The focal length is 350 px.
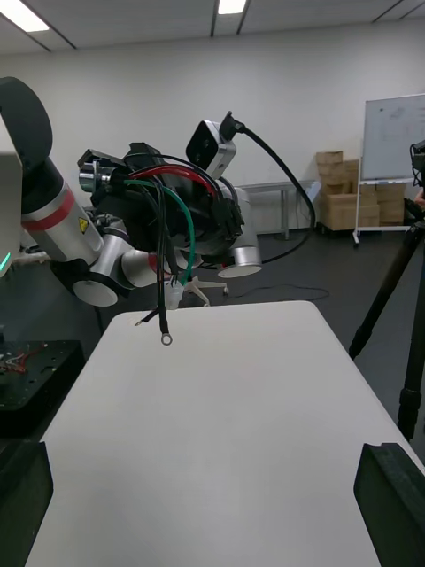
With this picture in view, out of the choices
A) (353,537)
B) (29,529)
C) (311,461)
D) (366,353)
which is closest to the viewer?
(29,529)

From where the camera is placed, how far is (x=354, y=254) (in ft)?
14.006

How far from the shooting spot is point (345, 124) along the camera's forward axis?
15.866 feet

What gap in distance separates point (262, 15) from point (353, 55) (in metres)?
1.396

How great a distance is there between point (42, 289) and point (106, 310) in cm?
113.1

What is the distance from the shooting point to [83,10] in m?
3.582

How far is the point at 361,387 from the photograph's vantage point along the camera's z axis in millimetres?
801

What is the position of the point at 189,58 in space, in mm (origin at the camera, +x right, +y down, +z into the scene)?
(-236, -3008, 4597)

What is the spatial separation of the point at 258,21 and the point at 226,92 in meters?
0.867

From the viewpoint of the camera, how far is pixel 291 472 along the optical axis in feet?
1.982

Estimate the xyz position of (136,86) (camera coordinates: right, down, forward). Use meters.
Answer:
(-0.962, -2.691, 4.688)

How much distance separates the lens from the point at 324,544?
1.601 feet

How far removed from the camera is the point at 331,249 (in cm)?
455.1

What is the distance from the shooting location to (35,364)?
2105 mm

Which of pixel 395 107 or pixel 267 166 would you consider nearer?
pixel 395 107

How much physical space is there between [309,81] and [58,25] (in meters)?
3.166

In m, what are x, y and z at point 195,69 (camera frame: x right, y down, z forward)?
(-0.167, -2.888, 4.636)

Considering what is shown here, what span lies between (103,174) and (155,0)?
4.298 meters

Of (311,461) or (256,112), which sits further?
(256,112)

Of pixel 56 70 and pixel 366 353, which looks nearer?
pixel 366 353

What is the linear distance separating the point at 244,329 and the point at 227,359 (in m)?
0.178

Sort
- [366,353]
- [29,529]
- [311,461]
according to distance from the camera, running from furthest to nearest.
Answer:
[366,353] → [311,461] → [29,529]

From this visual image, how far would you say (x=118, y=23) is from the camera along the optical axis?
154.92 inches
